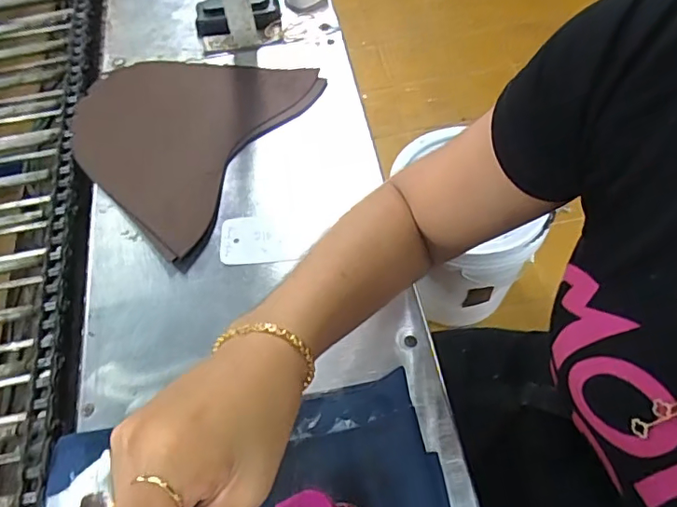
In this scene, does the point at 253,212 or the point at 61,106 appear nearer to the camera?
the point at 253,212

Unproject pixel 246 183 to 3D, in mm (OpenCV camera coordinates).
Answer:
(-95, -73, 557)

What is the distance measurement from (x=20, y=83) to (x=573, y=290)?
69.4 cm

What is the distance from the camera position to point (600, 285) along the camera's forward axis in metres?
0.275

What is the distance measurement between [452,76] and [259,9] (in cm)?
116.7

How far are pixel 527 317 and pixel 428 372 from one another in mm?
910

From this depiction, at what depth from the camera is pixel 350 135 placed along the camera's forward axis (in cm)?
68.4

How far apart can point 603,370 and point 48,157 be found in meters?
0.613

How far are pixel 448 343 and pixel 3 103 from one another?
1.993 ft

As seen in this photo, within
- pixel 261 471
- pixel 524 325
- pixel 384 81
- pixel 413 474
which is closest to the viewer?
pixel 261 471

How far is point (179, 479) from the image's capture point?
185mm

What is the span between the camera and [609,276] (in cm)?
26.9

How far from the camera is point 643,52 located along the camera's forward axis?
0.229m

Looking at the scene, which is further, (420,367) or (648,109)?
(420,367)

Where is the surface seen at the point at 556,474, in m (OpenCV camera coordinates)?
(0.178, 0.181, 0.438)

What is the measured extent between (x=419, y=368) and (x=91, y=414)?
0.272 metres

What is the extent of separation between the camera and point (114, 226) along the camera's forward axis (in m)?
0.537

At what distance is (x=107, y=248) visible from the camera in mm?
525

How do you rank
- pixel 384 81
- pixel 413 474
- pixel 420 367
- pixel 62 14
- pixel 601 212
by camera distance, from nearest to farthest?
pixel 601 212, pixel 413 474, pixel 420 367, pixel 62 14, pixel 384 81

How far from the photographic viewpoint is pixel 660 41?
0.736ft

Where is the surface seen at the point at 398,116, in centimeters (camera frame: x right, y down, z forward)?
(18.0, -40.8, 160.2)

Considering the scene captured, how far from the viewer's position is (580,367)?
0.953 ft

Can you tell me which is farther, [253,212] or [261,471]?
[253,212]
